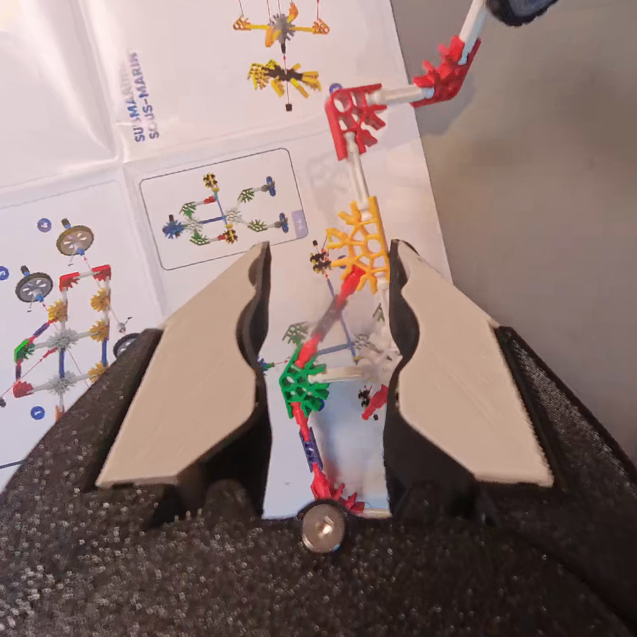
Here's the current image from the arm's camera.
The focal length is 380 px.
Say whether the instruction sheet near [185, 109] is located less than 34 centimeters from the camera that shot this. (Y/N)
Y

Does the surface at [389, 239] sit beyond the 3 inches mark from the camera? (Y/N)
Y

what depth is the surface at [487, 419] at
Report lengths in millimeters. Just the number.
72

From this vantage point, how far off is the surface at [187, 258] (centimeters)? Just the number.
19.1

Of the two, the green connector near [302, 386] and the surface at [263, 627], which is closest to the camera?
surface at [263, 627]

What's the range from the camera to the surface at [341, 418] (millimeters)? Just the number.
202

